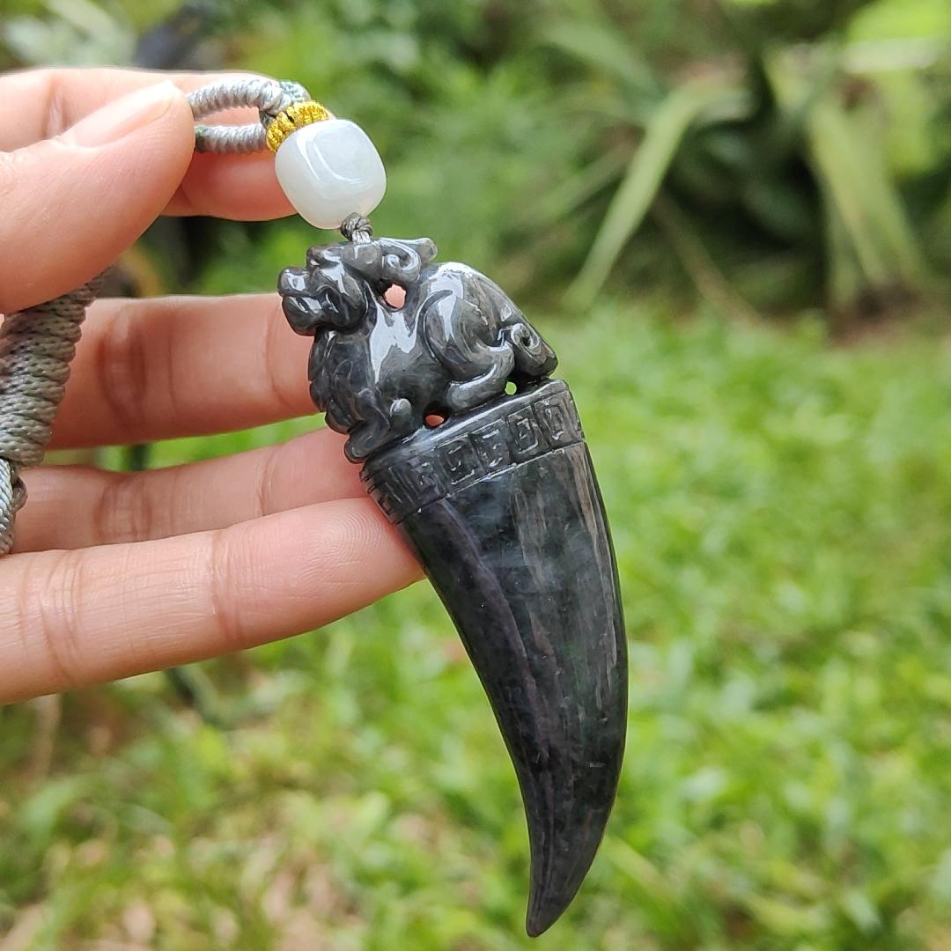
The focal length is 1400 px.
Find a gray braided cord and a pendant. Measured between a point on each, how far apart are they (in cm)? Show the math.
Gray braided cord: at (238, 98), depth ≈ 15.7 cm
Pendant: at (475, 486), depth ≈ 14.3 cm
Difference in the image plane ≈ 5.1 cm
Depth difference = 15.7 - 14.3 = 1.4 cm
Total distance = sqrt(difference in the image plane^2 + depth difference^2) = sqrt(5.1^2 + 1.4^2) = 5.3 cm
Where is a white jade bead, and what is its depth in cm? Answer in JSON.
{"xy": [330, 171], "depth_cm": 14.9}
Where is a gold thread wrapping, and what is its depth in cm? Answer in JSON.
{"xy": [294, 121], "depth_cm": 15.2}
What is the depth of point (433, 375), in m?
0.144
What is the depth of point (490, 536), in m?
0.144
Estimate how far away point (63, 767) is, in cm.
22.9
